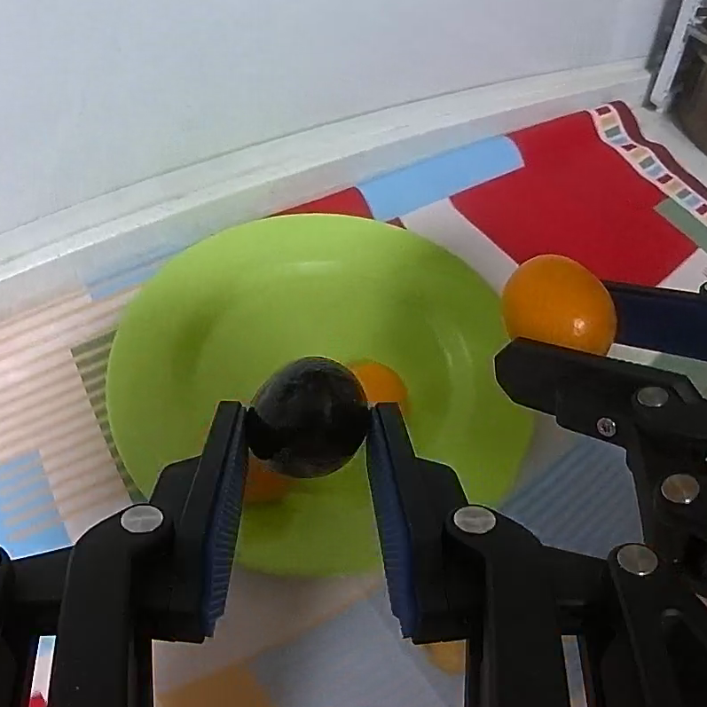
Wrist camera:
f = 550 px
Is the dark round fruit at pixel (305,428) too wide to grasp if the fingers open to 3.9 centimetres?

no

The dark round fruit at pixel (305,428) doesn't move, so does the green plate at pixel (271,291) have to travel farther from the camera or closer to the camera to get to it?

closer

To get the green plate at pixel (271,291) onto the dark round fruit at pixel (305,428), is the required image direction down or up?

down

